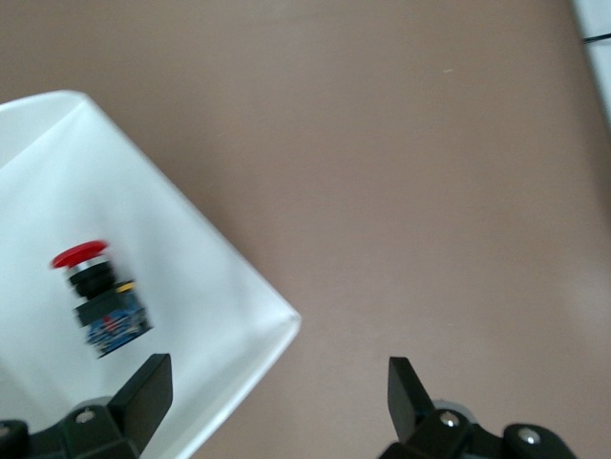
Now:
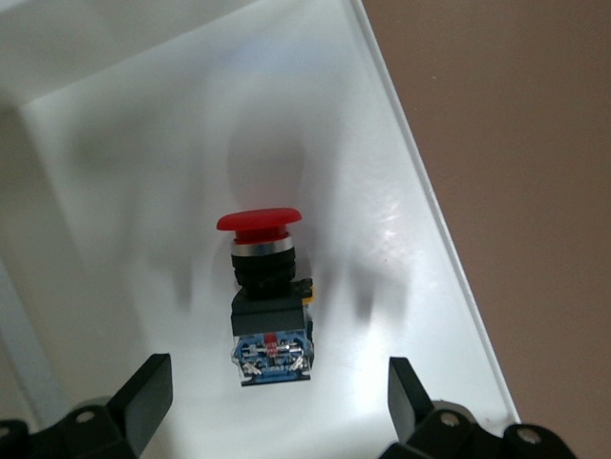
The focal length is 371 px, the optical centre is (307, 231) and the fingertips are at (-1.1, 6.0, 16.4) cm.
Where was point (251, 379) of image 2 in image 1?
[103, 351]
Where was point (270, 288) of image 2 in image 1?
[97, 288]
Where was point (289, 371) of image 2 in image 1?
[126, 335]
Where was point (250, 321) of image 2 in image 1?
[89, 313]
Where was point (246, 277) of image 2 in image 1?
[81, 287]
